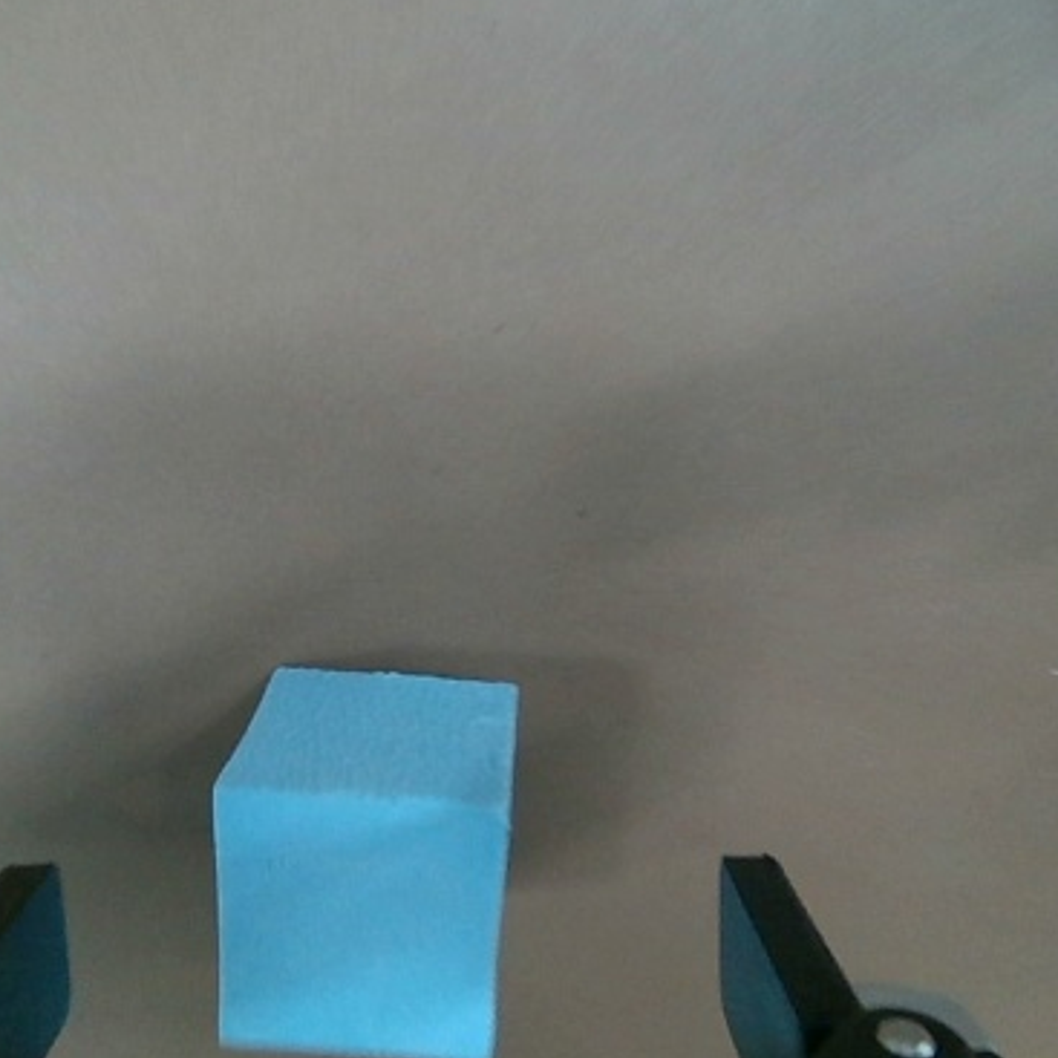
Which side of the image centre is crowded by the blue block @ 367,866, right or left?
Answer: left
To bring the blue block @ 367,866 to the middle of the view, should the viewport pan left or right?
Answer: left
